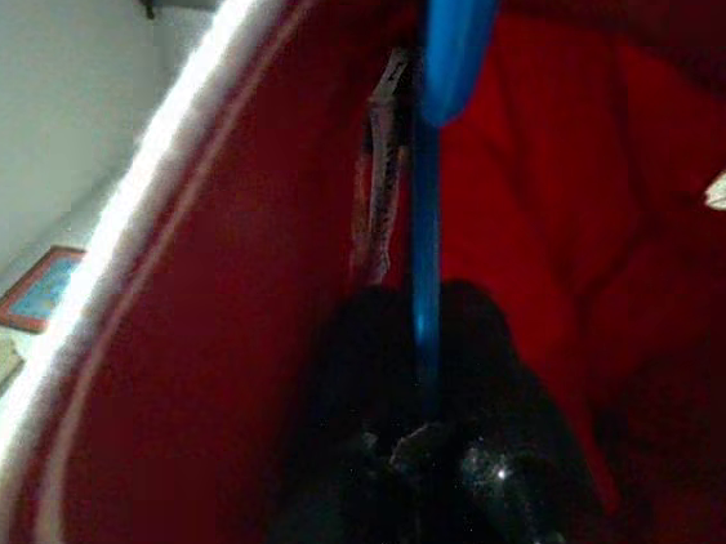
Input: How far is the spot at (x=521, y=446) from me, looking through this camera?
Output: 2.3 inches.
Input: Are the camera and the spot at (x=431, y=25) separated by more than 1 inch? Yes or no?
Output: Yes.
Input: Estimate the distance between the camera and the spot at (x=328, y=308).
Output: 3.3 inches.
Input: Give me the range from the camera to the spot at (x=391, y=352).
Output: 2.7 inches.
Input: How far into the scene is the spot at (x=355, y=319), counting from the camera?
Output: 2.9 inches.
